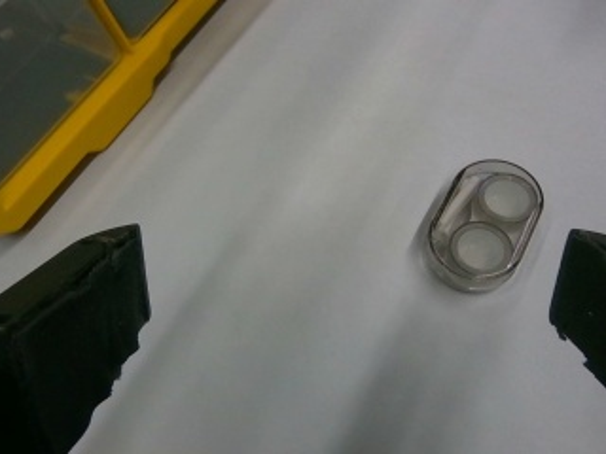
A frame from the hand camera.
Input: In three-dimensional space, how far apart are the spot at column 141, row 42 and the spot at column 445, row 388? Round it. Tell me briefly.
Output: About 10 inches apart.
Input: Estimate the distance that separates the case at pixel column 485, row 226 and the spot at column 12, row 220. Round it. Tell me briefly.
Output: Roughly 10 inches in a straight line.
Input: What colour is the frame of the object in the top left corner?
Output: Yellow
Input: Quick one: how much further out is the spot at column 12, row 220 than the spot at column 480, row 386? Round it. Tell me briefly.
Output: By about 2 inches.
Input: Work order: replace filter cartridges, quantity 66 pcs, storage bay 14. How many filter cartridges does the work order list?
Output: The work order lists 66 filter cartridges.
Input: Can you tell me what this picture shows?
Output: A small clear rounded container with two round parts inside sits on a pale surface between dark gripper fingers, with part of a yellow-framed object in the top left corner.
